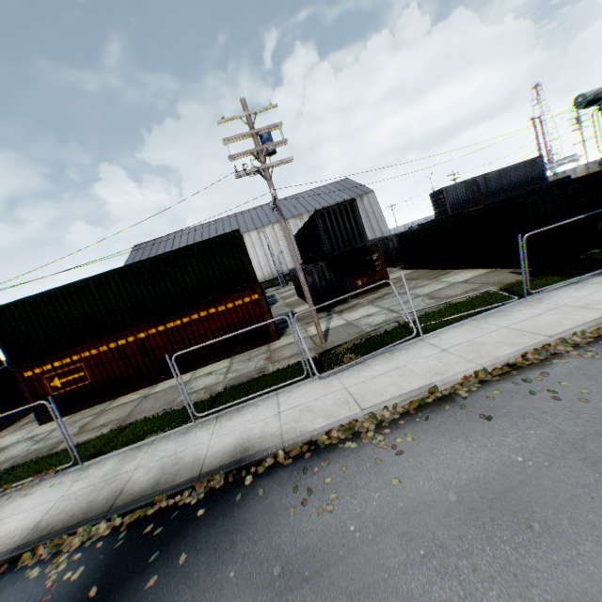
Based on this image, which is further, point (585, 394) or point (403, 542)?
point (585, 394)

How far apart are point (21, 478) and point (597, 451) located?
14228mm

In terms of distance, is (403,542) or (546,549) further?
(403,542)

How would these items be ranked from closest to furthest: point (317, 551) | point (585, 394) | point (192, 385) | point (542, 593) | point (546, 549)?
point (542, 593)
point (546, 549)
point (317, 551)
point (585, 394)
point (192, 385)

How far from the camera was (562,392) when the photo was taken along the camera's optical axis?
550 cm

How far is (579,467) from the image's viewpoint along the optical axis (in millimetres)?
4027

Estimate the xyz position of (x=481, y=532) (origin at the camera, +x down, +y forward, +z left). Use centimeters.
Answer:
(281, 365, -218)

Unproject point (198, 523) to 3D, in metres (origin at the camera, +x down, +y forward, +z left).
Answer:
(3.92, 5.31, 1.80)

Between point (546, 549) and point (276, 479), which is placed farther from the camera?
point (276, 479)

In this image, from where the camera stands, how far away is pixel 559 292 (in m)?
9.62

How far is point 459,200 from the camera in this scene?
32312 millimetres

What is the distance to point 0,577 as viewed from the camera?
5641 mm

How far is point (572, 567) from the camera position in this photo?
305 cm

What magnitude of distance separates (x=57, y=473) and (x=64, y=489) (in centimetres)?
149

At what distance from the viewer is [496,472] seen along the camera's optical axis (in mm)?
4367

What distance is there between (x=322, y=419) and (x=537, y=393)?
4.27 m

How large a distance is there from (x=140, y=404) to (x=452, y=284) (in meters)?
15.4

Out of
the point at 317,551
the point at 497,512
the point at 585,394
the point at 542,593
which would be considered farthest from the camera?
the point at 585,394

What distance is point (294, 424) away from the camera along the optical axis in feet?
23.2

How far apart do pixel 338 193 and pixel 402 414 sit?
58.6 metres

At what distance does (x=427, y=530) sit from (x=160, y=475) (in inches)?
227

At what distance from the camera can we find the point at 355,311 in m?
16.3

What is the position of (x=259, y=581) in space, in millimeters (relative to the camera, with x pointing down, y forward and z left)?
(3691, 3957, 550)
